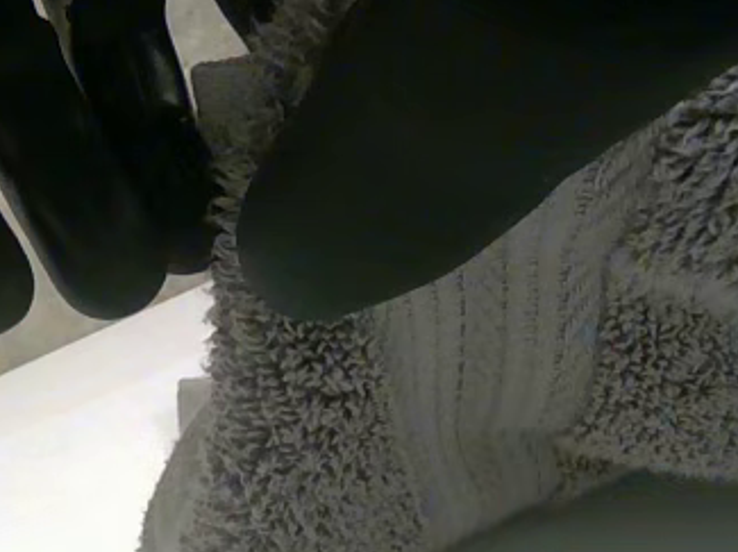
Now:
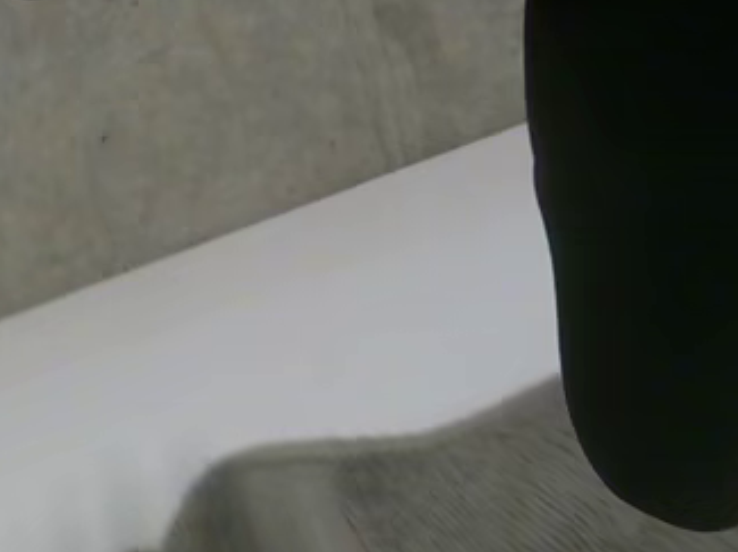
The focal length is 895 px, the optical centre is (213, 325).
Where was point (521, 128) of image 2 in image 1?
hidden
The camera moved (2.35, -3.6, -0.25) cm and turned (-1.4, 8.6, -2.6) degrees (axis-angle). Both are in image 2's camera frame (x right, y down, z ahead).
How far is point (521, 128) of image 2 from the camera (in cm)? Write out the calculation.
Same point in image 1: hidden, so can't triangulate
Depth ≈ 69.5 cm
